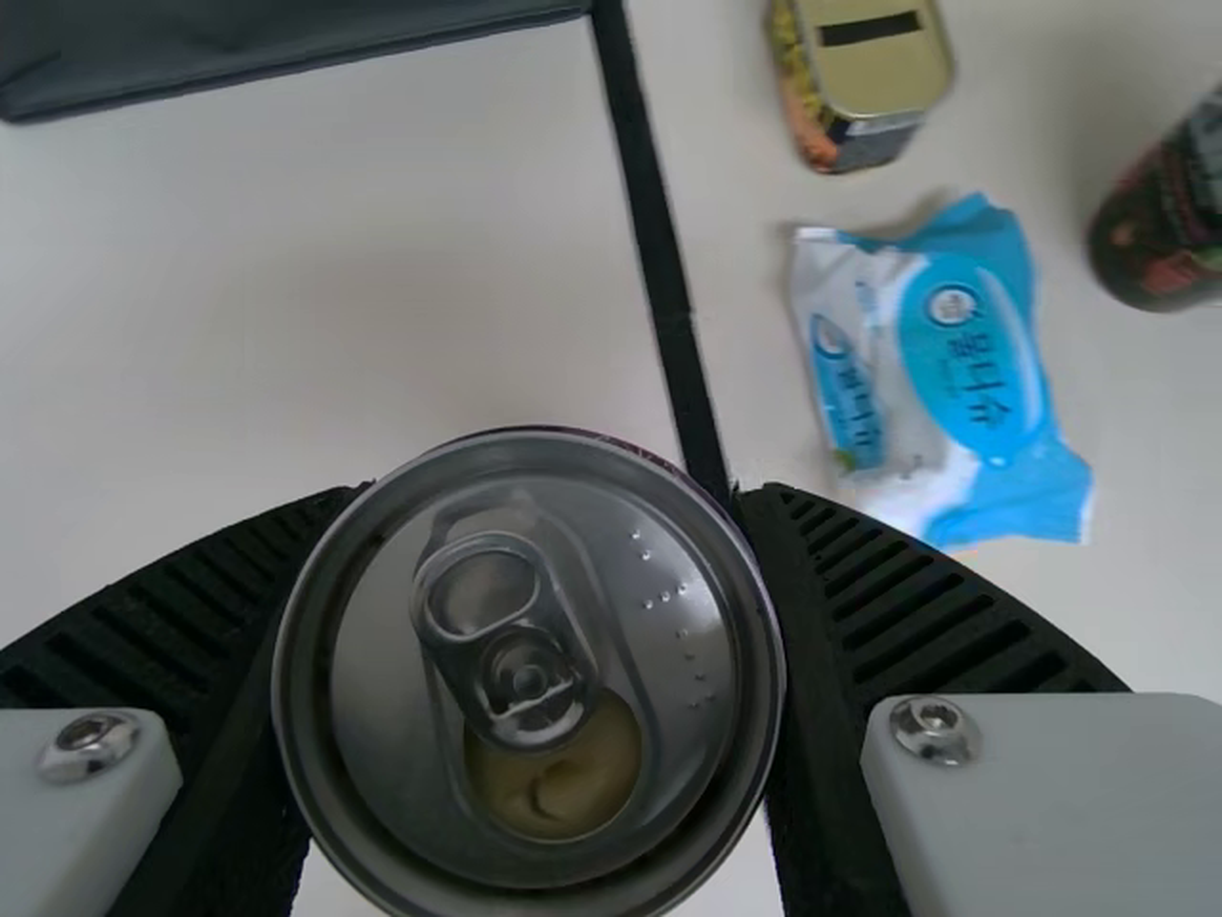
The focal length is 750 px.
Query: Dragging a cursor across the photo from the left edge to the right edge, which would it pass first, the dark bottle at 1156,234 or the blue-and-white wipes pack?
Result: The blue-and-white wipes pack
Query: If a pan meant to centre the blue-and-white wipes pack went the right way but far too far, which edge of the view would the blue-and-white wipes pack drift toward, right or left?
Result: Left
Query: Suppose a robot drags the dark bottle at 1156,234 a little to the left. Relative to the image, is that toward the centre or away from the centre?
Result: Toward the centre
